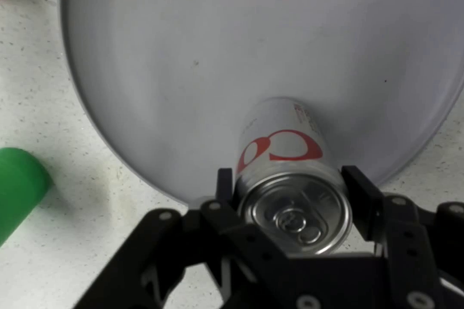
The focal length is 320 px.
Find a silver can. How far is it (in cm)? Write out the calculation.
Location: (289, 186)
Endpoints: (236, 190), (336, 167)
Span in pixels = √((336 − 236)² + (190 − 167)²) = 103 px
True span ≈ 4.6 cm
Distance from the camera = focal length × true span ÷ span in pixels = 320 × 4.6 ÷ 103 = 14.3 cm
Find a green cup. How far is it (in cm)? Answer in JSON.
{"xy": [1, 180], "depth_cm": 23.0}
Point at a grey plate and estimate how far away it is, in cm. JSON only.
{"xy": [176, 61], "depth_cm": 22.0}
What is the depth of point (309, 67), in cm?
21.2
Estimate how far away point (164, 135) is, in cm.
24.3
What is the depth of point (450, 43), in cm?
19.5
